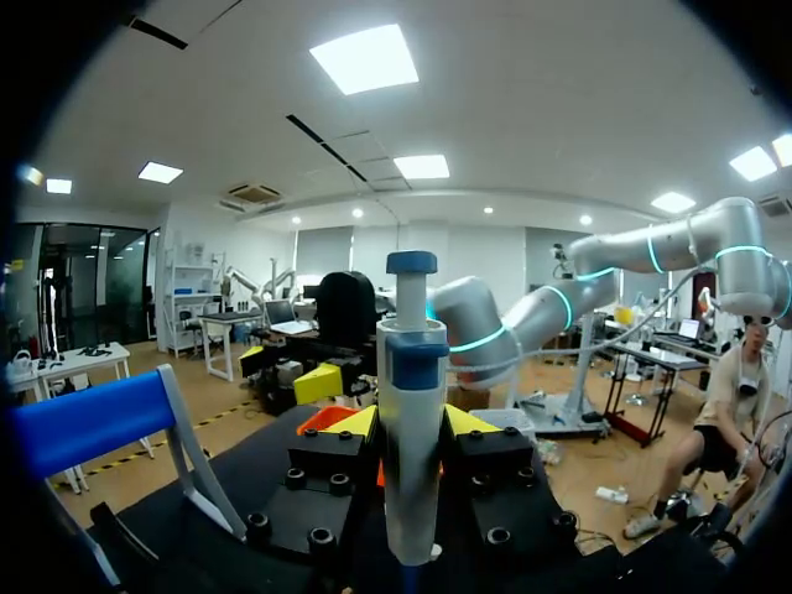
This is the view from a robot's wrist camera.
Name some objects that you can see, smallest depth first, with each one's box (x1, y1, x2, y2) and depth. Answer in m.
- black office chair: [316, 271, 379, 348], 0.293 m
- laptop: [265, 299, 313, 335], 2.201 m
- white table: [198, 312, 264, 382], 2.485 m
- black office chair: [178, 311, 202, 360], 3.082 m

